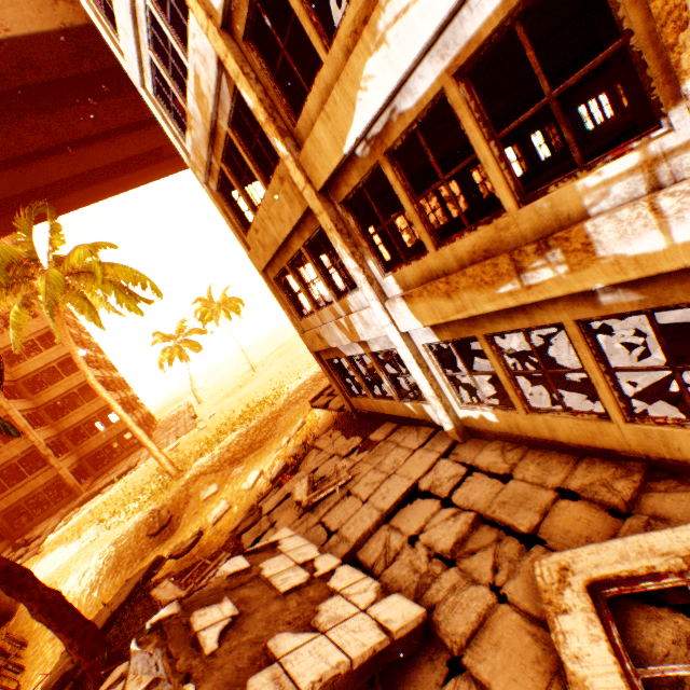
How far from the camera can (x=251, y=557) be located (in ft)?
19.9

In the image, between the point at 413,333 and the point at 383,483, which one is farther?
the point at 383,483

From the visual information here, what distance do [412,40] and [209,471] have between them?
1857cm

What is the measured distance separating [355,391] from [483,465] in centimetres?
602

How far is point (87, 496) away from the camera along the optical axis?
24531mm

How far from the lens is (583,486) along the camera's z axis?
4.69m

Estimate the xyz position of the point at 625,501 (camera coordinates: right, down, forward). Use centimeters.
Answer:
(341, 191, 419)

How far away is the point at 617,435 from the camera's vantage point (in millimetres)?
4500

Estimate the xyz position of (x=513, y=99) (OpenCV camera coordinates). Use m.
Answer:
(5.09, -7.40, 10.41)

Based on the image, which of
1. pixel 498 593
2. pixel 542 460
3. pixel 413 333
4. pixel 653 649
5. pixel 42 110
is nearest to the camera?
pixel 653 649

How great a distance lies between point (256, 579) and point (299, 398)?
52.6ft

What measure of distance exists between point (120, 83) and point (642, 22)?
66.9 feet

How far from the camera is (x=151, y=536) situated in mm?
14789

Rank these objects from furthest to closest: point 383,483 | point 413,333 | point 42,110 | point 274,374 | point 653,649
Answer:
point 274,374 > point 42,110 > point 383,483 > point 413,333 > point 653,649

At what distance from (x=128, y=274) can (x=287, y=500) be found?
16.0 m

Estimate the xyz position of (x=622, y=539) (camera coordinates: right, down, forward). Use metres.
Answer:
(2.82, 1.98, 3.51)

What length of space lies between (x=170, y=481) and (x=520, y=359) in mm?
17050

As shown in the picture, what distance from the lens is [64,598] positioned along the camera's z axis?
21.6 feet

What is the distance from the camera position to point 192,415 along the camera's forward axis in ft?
109

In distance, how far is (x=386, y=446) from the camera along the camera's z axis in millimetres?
8797

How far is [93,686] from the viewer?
6824mm

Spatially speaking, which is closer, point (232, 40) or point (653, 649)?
point (653, 649)

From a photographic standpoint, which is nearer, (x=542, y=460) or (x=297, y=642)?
(x=297, y=642)
